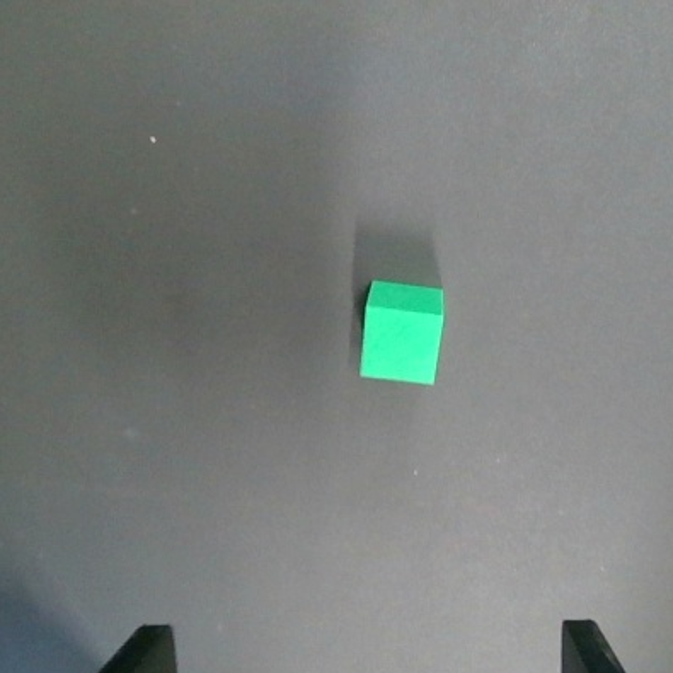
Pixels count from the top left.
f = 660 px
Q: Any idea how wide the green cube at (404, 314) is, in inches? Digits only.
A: 1.4
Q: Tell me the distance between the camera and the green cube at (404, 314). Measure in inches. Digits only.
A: 11.5
